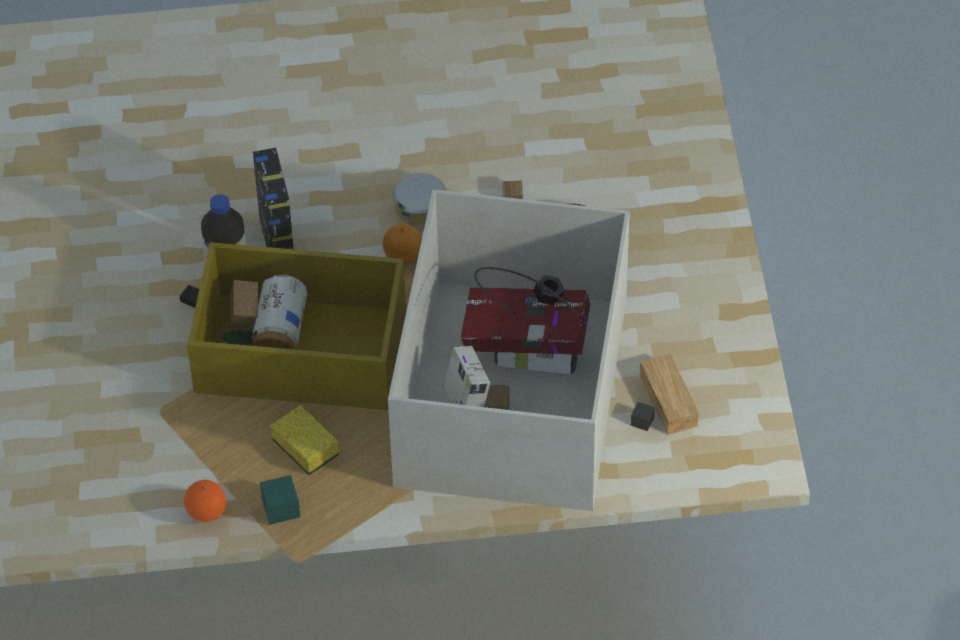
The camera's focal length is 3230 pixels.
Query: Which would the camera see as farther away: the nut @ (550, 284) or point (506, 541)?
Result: point (506, 541)
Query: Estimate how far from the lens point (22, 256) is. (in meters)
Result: 5.10 m
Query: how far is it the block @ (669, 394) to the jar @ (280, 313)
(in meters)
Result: 0.60 m
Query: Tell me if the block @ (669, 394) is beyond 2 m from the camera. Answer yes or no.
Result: yes
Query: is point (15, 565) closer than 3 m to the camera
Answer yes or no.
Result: no
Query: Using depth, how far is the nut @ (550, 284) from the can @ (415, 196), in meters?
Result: 0.36 m
